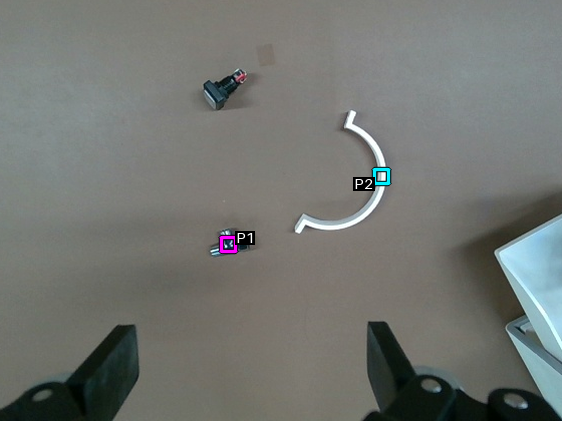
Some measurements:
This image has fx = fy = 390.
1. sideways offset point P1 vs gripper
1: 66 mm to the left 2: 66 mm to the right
1
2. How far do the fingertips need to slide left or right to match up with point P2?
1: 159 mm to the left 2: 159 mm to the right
2
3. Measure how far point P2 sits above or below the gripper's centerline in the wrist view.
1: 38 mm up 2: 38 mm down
1
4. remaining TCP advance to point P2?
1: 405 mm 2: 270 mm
1
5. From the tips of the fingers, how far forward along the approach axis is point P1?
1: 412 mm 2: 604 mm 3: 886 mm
1
